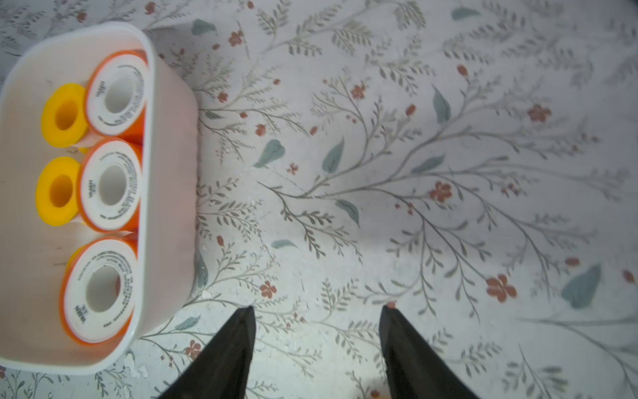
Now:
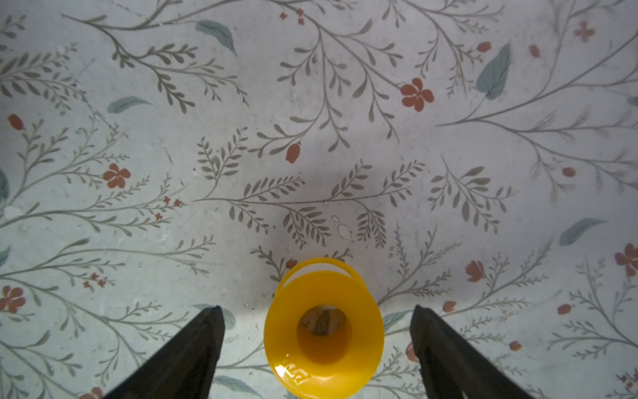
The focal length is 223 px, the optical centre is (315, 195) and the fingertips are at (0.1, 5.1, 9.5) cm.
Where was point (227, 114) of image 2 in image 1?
[346, 266]
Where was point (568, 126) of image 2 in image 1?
out of view
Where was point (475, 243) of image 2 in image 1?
out of view
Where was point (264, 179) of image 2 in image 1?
[364, 320]
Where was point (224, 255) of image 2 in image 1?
[326, 368]
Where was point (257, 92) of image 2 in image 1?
[370, 256]
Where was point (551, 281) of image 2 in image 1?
out of view
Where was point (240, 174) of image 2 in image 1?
[348, 312]
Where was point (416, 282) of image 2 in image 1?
out of view
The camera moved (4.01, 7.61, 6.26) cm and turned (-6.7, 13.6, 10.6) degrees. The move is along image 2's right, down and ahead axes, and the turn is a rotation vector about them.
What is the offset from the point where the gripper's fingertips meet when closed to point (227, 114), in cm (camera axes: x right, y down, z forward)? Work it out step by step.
Match in image 1: (346, 266)
Lens distortion: small, but non-square pixels can throw off triangulation
Depth ~ 13.1 cm
Right of the camera ~ -5.2 cm
Down from the camera ~ -4.4 cm
Offset = (right, down, depth) - fingertips = (-5.2, -4.4, 13.1) - (0.1, 5.1, 9.5) = (-5.3, -9.5, 3.6) cm
Between the fingers? no
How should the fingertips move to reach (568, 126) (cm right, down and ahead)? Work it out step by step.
Match in image 1: out of view, so can't triangulate
Depth ~ 13.6 cm
Right of the camera ~ 15.5 cm
Down from the camera ~ -3.9 cm
Offset = (right, down, depth) - fingertips = (15.5, -3.9, 13.6) - (0.1, 5.1, 9.5) = (15.4, -9.0, 4.1) cm
Between the fingers? no
